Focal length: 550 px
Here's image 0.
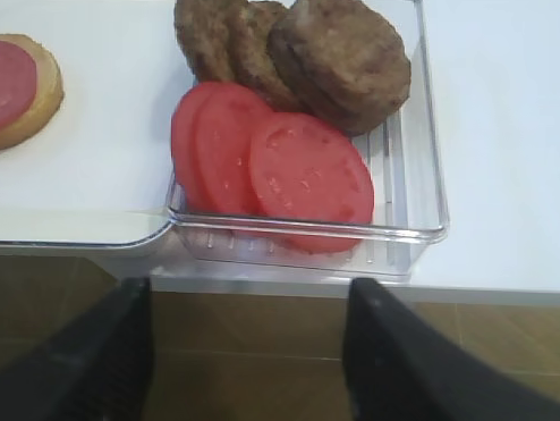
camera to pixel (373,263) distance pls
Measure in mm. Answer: 299mm
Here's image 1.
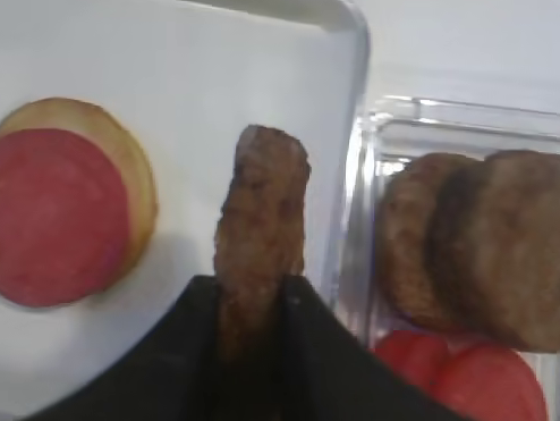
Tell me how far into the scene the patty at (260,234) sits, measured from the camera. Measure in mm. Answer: 113mm
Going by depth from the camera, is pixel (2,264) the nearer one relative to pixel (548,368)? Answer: Yes
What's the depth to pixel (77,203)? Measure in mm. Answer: 255mm
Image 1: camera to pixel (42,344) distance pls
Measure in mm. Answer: 273mm
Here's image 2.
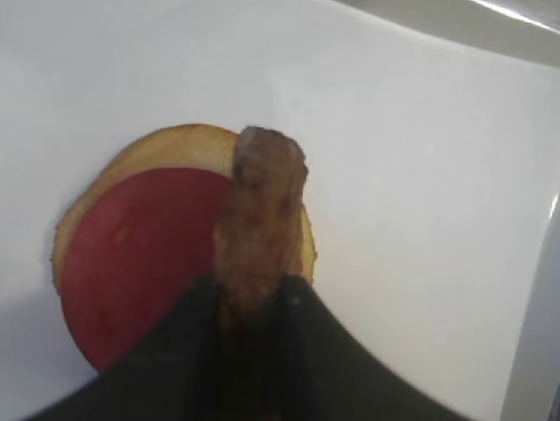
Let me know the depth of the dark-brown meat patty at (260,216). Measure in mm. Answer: 115mm
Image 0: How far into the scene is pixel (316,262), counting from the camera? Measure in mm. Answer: 298mm
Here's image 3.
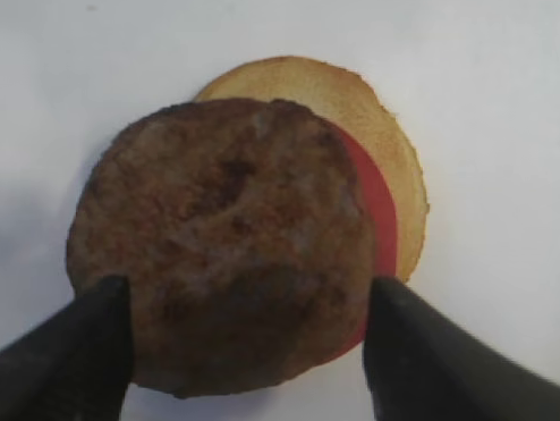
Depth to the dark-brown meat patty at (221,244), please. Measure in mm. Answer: 157mm
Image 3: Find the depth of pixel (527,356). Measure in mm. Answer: 203mm
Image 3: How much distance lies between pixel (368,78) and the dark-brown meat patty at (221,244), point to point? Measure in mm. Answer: 80mm
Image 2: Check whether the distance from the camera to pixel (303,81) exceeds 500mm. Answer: No
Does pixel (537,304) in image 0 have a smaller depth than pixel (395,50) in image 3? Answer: No
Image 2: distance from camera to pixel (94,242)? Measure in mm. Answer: 187mm
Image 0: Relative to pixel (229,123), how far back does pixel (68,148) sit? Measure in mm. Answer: 59mm
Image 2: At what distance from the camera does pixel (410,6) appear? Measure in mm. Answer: 221mm
